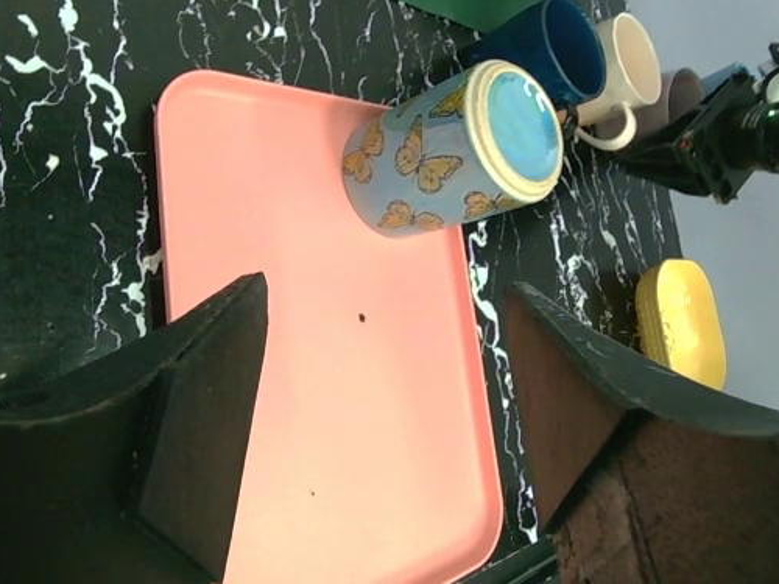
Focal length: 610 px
Prompt: If the mug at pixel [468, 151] is struck on the side facing toward the handle, which way does it get knocked from the camera's view, right or left?
Response: left

Prompt: With pixel x growing to the right, is the x of the mug minus the x of the handle negative or positive?
Response: negative

